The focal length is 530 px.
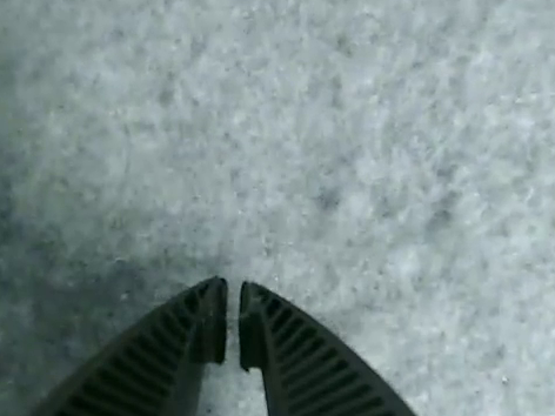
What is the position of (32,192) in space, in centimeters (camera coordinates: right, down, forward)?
(-6.5, -0.4, 13.9)

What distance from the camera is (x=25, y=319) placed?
0.135 m

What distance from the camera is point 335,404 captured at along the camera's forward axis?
0.090m

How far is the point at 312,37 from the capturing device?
0.145 m

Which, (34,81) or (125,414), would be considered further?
(34,81)

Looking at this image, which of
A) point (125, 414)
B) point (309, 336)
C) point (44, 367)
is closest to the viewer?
point (125, 414)

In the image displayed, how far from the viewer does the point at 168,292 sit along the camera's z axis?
136 millimetres

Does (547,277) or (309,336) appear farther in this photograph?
(547,277)

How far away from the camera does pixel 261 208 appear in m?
0.139

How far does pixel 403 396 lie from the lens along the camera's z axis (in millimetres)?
135

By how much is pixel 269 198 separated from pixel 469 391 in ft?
0.227

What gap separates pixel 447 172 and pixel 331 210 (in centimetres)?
3.2

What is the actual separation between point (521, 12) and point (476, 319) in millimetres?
84

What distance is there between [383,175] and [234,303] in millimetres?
52

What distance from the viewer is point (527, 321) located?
0.137 meters

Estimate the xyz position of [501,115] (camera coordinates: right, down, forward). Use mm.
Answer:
(60, -25, 143)

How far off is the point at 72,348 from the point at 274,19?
102 millimetres

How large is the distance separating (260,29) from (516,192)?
3.19 inches

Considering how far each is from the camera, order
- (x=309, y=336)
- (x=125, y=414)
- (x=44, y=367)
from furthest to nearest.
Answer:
1. (x=44, y=367)
2. (x=309, y=336)
3. (x=125, y=414)

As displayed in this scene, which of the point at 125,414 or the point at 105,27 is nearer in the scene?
the point at 125,414

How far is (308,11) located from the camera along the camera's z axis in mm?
146

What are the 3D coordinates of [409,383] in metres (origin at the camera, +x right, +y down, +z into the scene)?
(0.033, 0.044, 0.134)

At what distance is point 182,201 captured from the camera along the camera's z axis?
0.456ft
